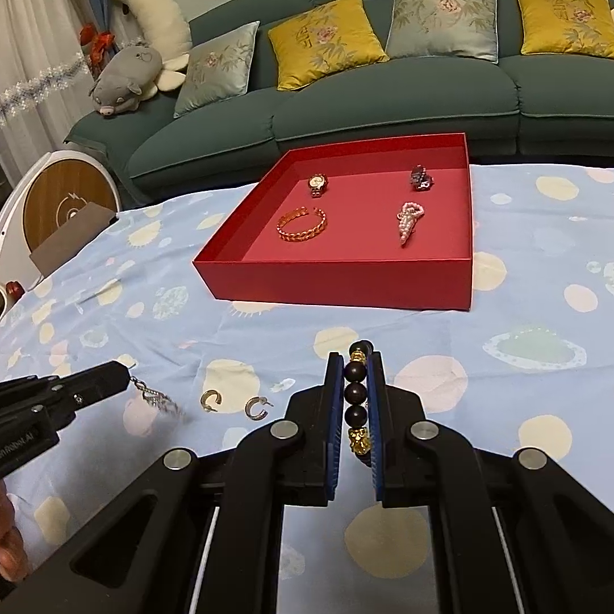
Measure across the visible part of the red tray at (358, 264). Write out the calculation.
Actual span ~ 25.1 cm
Edge pixels: (226, 219), (471, 222)
Span in the image = sqrt((471 - 226)**2 + (222 - 219)**2) = 245 px
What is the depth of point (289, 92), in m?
1.109
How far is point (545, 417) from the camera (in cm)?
17.6
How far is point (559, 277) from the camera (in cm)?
25.2
